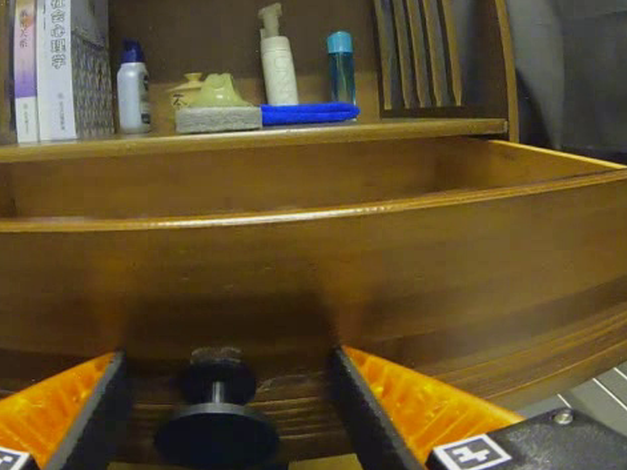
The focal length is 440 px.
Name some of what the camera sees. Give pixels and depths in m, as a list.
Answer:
- blue cap [132, 53]: 0.461 m
- flat blue cloth [309, 112]: 0.499 m
- white pump bottle [278, 55]: 0.540 m
- slim teal bottle [342, 67]: 0.552 m

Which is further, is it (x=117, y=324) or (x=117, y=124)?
(x=117, y=124)

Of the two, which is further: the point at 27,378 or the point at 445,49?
the point at 445,49

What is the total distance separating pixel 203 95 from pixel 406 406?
31.9 centimetres

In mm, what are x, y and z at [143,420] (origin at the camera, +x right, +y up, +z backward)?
(-63, -89, -154)

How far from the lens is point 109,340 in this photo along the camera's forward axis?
0.460 feet

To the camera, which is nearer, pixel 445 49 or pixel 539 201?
pixel 539 201

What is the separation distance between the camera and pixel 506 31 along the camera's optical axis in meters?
0.32

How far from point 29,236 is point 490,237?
0.530 feet

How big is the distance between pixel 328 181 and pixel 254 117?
0.12 meters

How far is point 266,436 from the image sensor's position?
122 mm

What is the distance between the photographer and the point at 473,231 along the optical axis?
152 mm

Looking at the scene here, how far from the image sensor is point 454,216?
14.8 cm

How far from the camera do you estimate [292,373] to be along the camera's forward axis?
0.16m

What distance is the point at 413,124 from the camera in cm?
34.7

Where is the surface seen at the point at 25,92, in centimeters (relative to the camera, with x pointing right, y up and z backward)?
(-34.2, 19.0, -41.4)

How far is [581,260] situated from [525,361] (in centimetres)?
5.9

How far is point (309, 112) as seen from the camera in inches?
19.65
